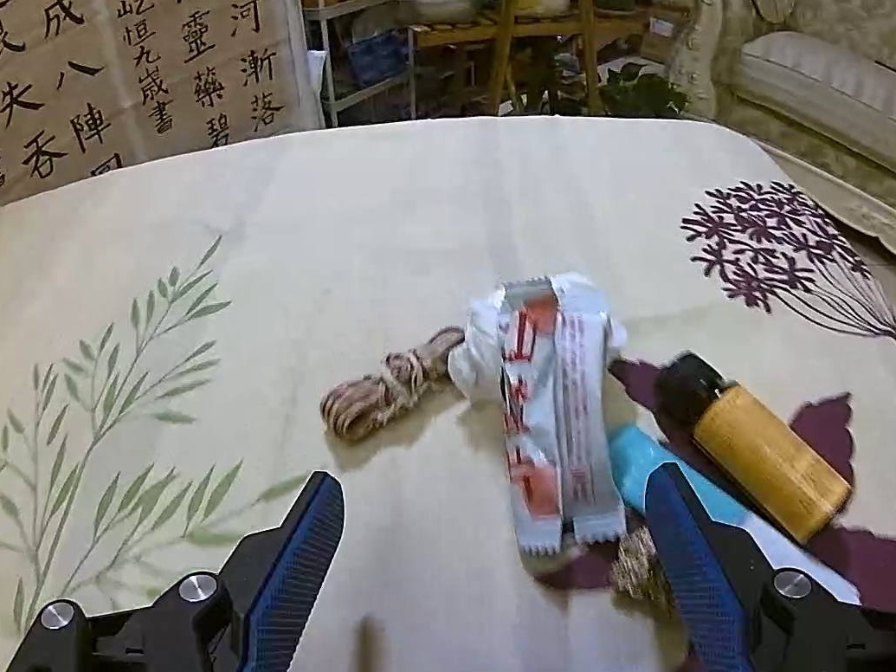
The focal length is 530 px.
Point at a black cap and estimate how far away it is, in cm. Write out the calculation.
Position in the image: (686, 386)
Edges: (664, 414), (706, 362)
Size in the image = √((706 − 664)² + (414 − 362)²) = 67 px
Actual size ≈ 2.1 cm
Distance = focal length × actual size / size in the image = 530 × 2.1 / 67 = 16.6 cm
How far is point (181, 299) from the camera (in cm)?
20.5
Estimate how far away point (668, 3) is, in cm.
122.1
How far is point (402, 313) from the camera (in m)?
0.199
